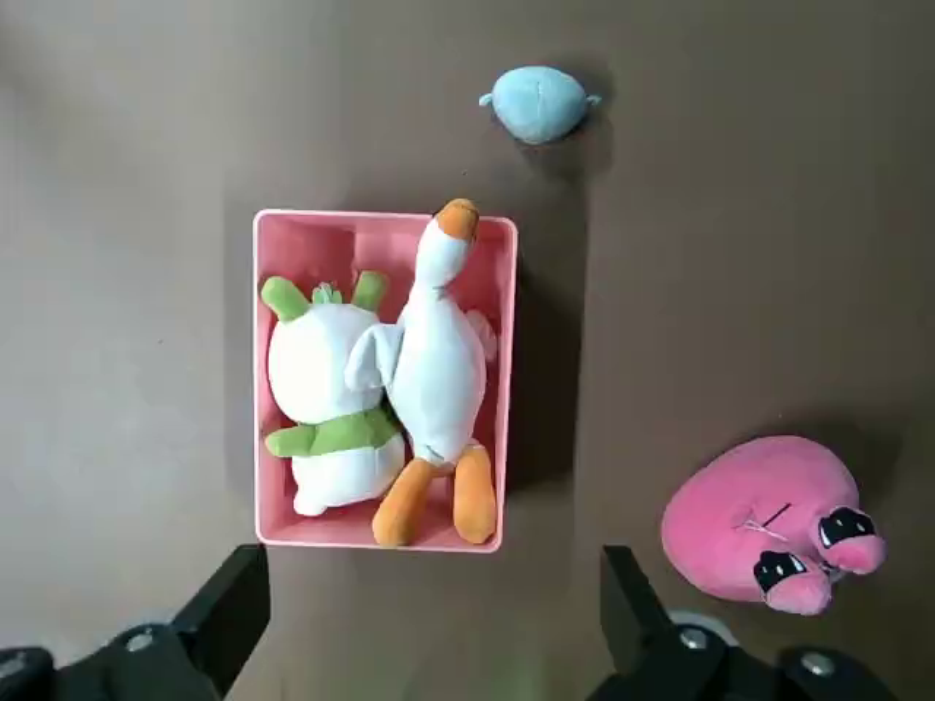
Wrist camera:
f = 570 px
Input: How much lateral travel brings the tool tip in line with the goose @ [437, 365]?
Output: Just about 0.9 in left.
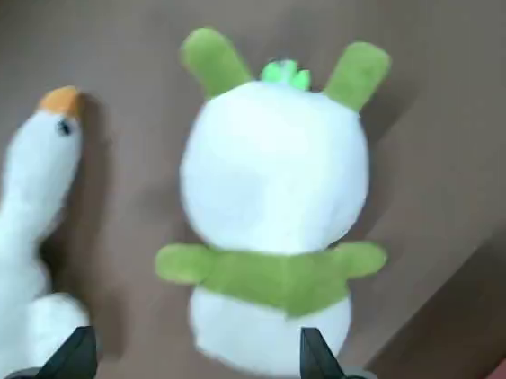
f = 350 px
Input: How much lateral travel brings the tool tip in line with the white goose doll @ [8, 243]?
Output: Just about 5.5 in left.
